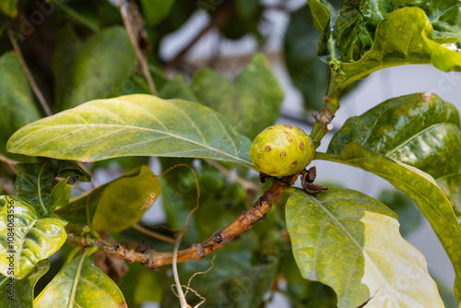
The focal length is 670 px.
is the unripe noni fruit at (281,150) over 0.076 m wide No
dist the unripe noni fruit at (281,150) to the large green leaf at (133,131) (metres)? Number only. 0.107
